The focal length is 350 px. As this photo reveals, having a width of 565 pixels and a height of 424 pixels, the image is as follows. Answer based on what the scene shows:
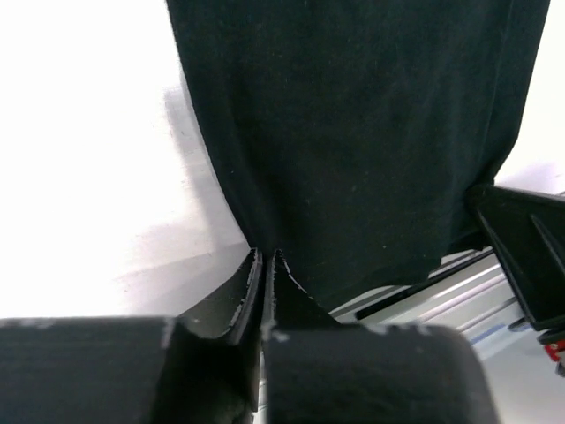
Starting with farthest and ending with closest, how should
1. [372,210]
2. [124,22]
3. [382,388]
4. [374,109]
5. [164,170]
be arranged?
[372,210], [374,109], [164,170], [124,22], [382,388]

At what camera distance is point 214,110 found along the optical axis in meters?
0.127

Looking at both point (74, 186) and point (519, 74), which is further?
point (519, 74)

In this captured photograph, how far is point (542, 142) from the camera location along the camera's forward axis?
0.720 feet

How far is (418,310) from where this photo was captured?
222 mm

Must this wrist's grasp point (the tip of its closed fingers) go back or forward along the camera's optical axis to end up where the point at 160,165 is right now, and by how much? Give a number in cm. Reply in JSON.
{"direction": "back", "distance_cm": 2.2}

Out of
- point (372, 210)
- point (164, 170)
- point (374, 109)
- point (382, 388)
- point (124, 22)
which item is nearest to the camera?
point (382, 388)

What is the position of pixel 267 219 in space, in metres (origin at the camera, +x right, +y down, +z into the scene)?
(-0.006, 0.002, 0.153)

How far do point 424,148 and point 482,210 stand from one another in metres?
0.056

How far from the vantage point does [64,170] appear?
114 millimetres

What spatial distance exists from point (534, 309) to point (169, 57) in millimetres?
199

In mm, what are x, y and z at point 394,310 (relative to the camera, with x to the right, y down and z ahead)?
(70, 59, 215)

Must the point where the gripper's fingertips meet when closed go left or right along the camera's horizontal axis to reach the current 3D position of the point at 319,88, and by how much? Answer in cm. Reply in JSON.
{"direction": "right", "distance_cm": 2.1}

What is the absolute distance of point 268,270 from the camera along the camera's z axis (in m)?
0.114

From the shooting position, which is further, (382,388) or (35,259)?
(35,259)

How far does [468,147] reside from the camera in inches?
7.53

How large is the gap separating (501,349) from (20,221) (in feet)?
1.124

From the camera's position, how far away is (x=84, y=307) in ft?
0.429

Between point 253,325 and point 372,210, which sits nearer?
point 253,325

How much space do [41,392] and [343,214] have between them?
0.149 metres

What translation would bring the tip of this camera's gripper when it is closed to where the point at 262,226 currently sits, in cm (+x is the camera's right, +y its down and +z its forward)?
(-0.3, -1.2, 0.3)

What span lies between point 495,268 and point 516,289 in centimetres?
7.2

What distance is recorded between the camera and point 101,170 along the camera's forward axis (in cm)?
11.9

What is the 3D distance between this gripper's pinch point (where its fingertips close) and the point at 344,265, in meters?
0.051

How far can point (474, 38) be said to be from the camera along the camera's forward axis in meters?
0.166

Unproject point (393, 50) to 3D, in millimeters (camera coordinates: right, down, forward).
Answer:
(48, -71, 148)

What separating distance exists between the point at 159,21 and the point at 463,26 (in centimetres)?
13.6
